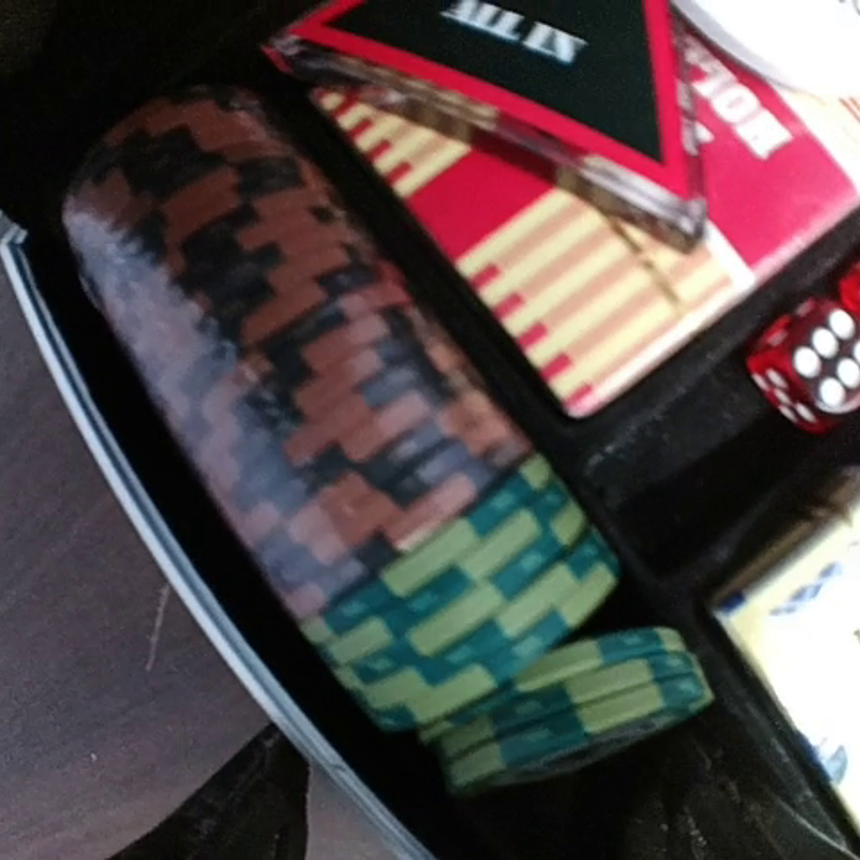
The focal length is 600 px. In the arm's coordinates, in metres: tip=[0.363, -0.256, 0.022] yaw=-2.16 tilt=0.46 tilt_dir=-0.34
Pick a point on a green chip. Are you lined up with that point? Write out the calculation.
Green chip: at (559, 744)
Where the gripper would land: (484, 760)
Error right in the picture ≈ 0.012 m
Error up in the picture ≈ 0.019 m
Picture right, in the arm's axes = (cos(yaw), sin(yaw)) = (cos(-2.16), sin(-2.16)) = (-0.556, -0.831)
Picture up, in the arm's axes = (-sin(yaw), cos(yaw)) = (0.831, -0.556)
Move = error right × picture right + error up × picture up = 0.012 × (-0.556, -0.831) + 0.019 × (0.831, -0.556) = (0.009, -0.021) m
New position = tip + move = (0.363, -0.256) + (0.009, -0.021) = (0.372, -0.277) m
Length of the move = √(0.009² + (-0.021)²) = 0.023 m
Lined up (within 0.02 m)? 0.023 ≥ 0.02, so no
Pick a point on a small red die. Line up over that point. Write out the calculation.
Small red die: at (817, 368)
Where the gripper would land: (484, 760)
Error right in the picture ≈ 0.050 m
Error up in the picture ≈ 0.064 m
Picture right, in the arm's axes = (cos(yaw), sin(yaw)) = (cos(-2.16), sin(-2.16)) = (-0.556, -0.831)
Picture up, in the arm's axes = (-sin(yaw), cos(yaw)) = (0.831, -0.556)
Move = error right × picture right + error up × picture up = 0.050 × (-0.556, -0.831) + 0.064 × (0.831, -0.556) = (0.025, -0.077) m
New position = tip + move = (0.363, -0.256) + (0.025, -0.077) = (0.388, -0.333) m
Length of the move = √(0.025² + (-0.077)²) = 0.081 m
Lined up already (within 0.02 m)? 0.081 ≥ 0.02, so no
